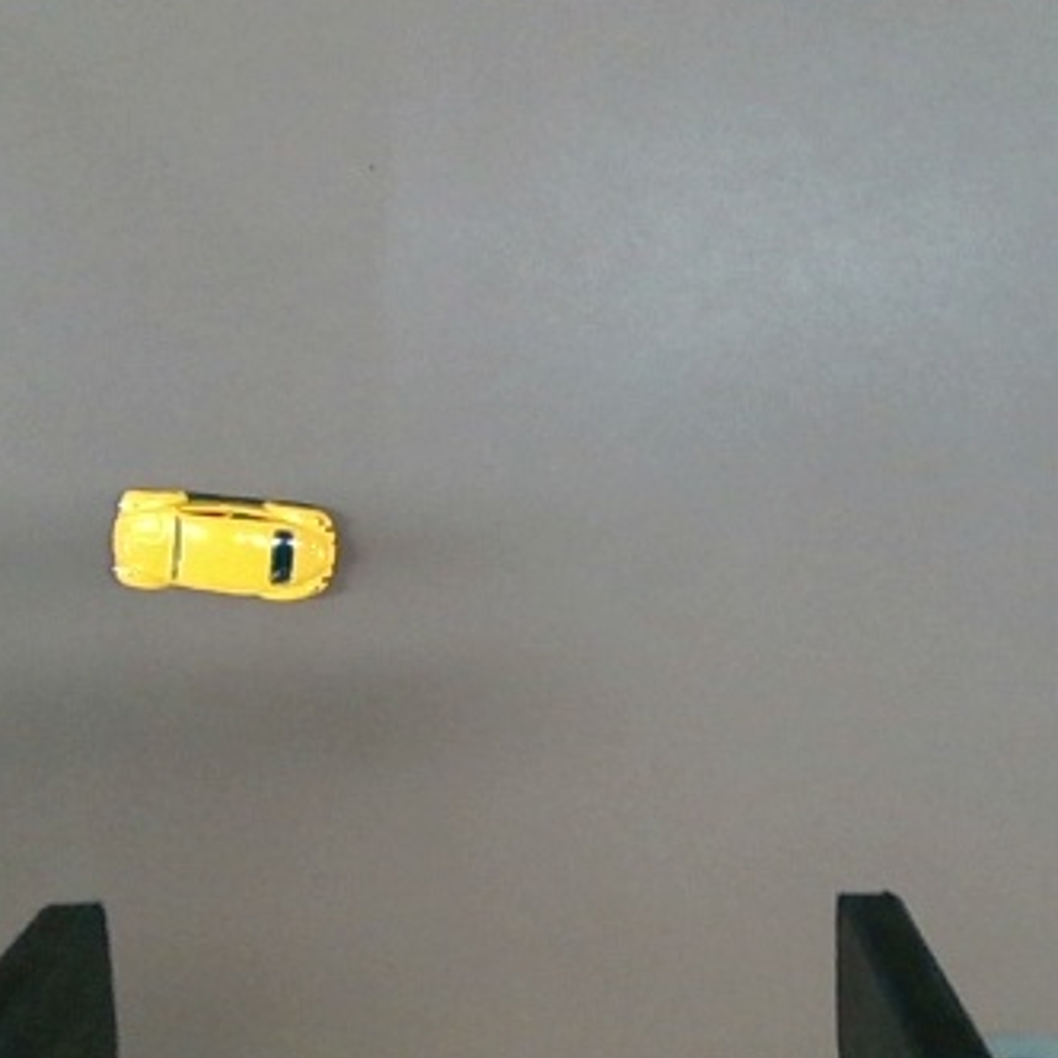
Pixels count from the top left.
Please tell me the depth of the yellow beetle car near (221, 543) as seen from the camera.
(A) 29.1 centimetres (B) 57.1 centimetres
(B) 57.1 centimetres
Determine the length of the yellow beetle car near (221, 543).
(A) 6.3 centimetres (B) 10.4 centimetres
(B) 10.4 centimetres
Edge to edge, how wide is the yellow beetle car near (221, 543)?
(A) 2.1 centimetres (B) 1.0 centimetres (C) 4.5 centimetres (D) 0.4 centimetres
(C) 4.5 centimetres
